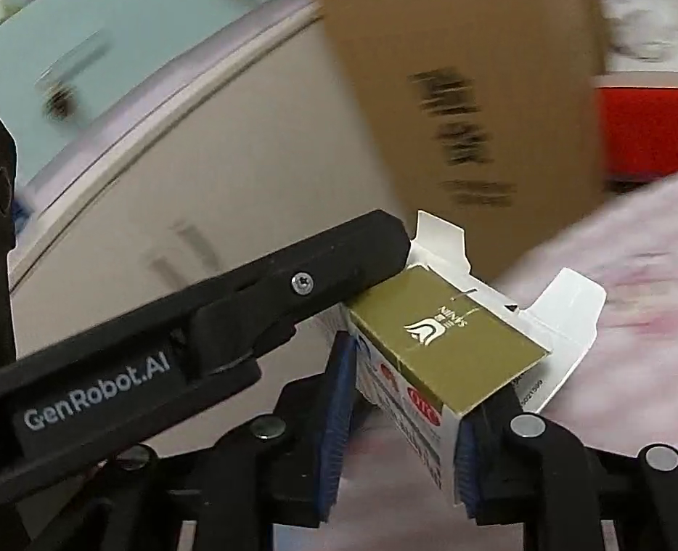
### Of the two, the point at (75, 190) and the point at (674, 34), which one is farther back? Answer in JSON.
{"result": "point at (674, 34)"}

### distance camera the point at (156, 266)
(Unit: metres) Answer in JSON.
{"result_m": 0.657}

### Estimate the extra distance from the camera to the point at (538, 69) compared with the point at (490, 404). (Unit: metres) Answer in JSON.
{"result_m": 0.524}

### Next: the point at (573, 266) or the point at (246, 27), which is closer to the camera? Answer in JSON.
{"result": "point at (573, 266)"}

### For the log: distance between the point at (75, 190) and the point at (156, 266) in metres? Answer in JSON.
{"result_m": 0.173}

### How far from the point at (246, 27) is the point at (490, 404) in metres? Answer in JSON.
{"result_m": 0.892}

### Kindly provide the distance between the point at (674, 34) and the point at (573, 266). (Unit: metres) Answer in JSON.
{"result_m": 1.114}

